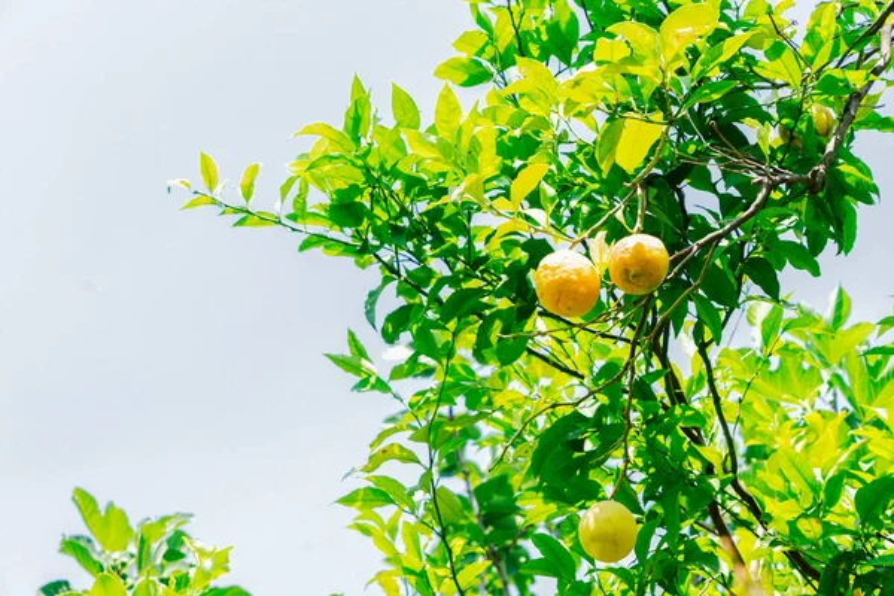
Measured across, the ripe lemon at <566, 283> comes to seven centimetres.
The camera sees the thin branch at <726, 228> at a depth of one hundred forty-two centimetres.
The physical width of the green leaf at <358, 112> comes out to three centimetres.
